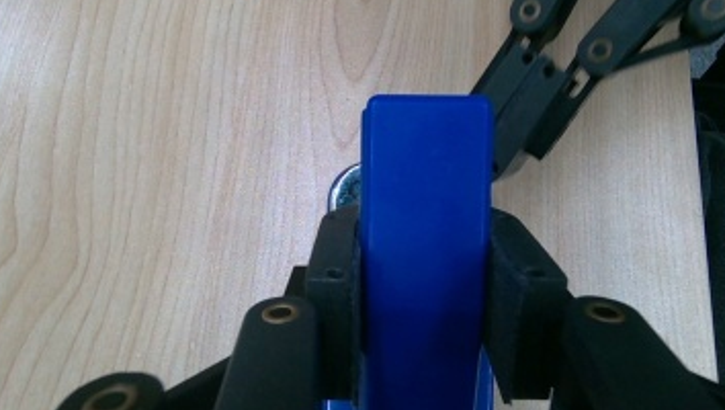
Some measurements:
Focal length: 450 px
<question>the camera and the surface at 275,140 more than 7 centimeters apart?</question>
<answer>yep</answer>
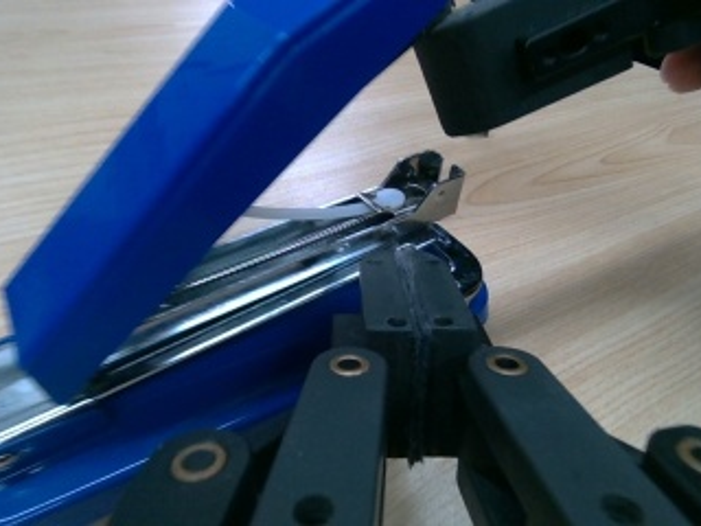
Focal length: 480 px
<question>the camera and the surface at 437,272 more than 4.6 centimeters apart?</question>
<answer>yep</answer>
